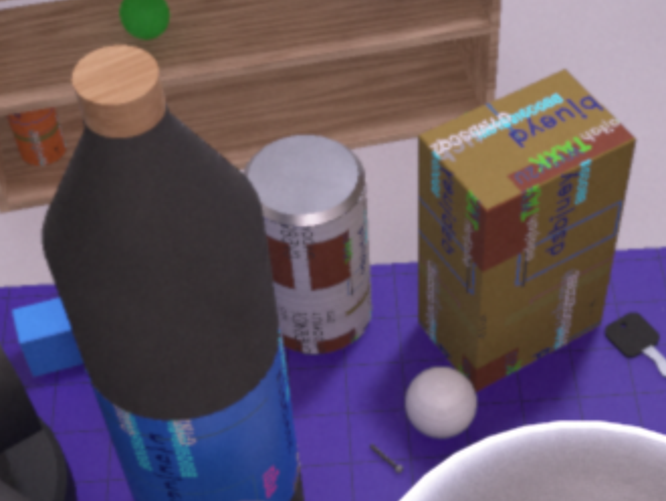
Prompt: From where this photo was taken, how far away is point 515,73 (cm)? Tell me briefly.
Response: The depth of point 515,73 is 202.7 centimetres.

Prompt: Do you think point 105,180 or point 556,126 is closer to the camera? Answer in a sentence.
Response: Of point 105,180 and point 556,126, the shallower in depth is point 105,180.

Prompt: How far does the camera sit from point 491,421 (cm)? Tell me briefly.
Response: In camera coordinates, point 491,421 has a depth of 73.4 centimetres.

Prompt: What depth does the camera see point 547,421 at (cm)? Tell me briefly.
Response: The picture puts point 547,421 at a depth of 73.1 centimetres.

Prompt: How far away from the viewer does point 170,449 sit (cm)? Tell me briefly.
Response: Looking through the camera, point 170,449 is about 57.9 centimetres away.

